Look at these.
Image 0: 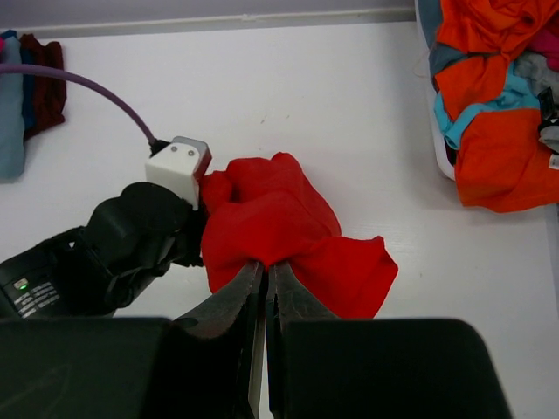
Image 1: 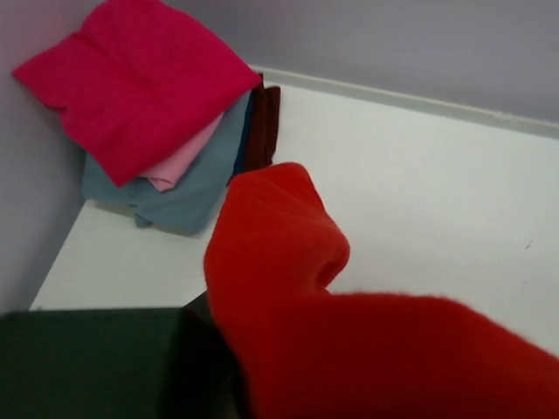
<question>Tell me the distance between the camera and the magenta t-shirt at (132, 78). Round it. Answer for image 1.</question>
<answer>0.42 m</answer>
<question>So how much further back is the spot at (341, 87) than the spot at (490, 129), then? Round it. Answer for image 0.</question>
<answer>0.16 m</answer>
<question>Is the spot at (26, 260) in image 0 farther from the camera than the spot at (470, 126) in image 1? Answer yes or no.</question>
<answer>No</answer>
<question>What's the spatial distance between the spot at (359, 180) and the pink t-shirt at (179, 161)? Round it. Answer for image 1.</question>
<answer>0.26 m</answer>
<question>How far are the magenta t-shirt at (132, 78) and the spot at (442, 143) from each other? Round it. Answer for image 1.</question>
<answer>0.45 m</answer>
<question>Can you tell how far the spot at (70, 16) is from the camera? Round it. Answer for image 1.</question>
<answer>0.44 m</answer>
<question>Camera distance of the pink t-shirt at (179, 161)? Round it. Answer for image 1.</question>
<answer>0.44 m</answer>
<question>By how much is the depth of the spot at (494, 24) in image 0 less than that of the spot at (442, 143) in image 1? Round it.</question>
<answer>0.10 m</answer>
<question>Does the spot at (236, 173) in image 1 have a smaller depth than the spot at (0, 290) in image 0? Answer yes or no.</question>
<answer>No</answer>
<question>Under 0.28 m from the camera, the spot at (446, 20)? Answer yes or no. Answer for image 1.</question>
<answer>No</answer>
